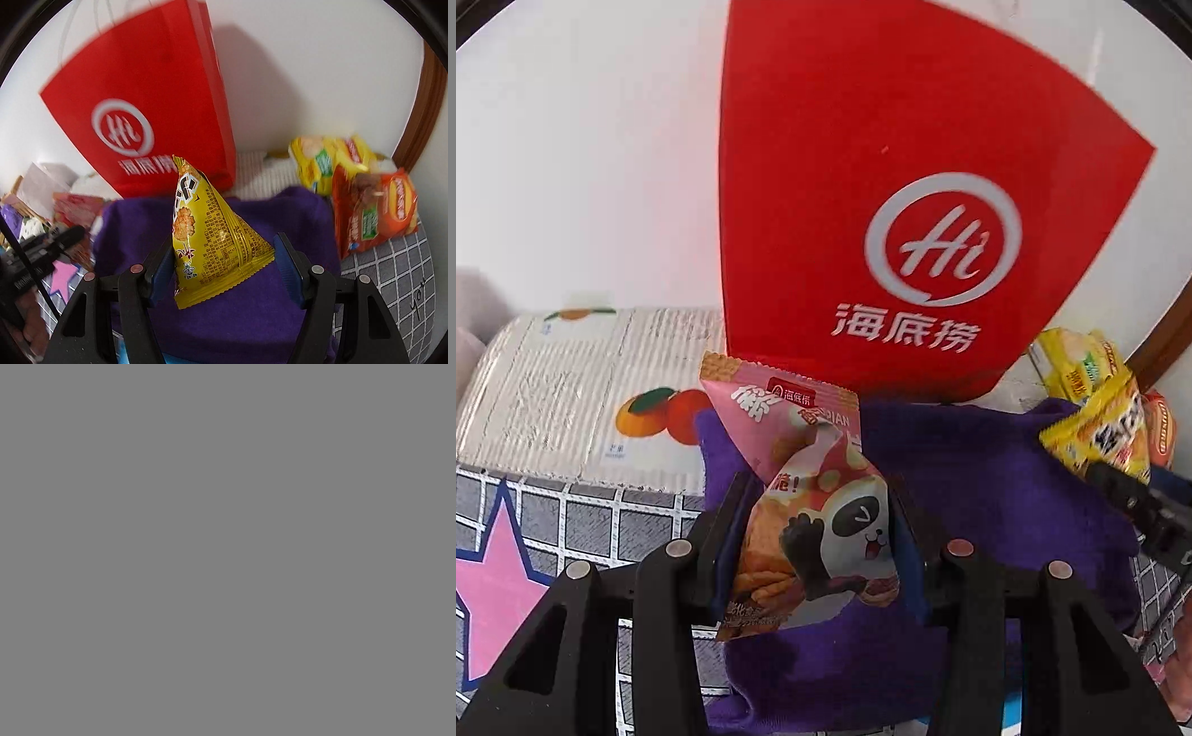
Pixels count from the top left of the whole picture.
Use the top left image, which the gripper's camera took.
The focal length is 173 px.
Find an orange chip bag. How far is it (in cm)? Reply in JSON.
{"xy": [374, 213], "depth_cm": 16.2}
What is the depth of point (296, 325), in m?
0.15
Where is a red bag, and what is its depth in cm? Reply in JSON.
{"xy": [145, 111], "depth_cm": 14.6}
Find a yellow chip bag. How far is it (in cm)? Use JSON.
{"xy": [327, 162], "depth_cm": 21.9}
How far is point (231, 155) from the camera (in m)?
0.26
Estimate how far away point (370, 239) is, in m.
0.16
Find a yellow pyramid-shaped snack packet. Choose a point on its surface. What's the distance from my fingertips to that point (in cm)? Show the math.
Where the fingertips would meet: pixel (229, 237), depth ≈ 12.9 cm
Yellow pyramid-shaped snack packet: pixel (213, 232), depth ≈ 9.0 cm
Ahead = object depth − fingertip depth = 9.0 − 12.9 = -3.9 cm
Right of the fingertips ≈ -0.9 cm
Down from the fingertips ≈ -1.4 cm
Total distance = √(ahead² + right² + down²) = √((-3.9)² + (-0.9)² + (-1.4)²) = 4.2 cm
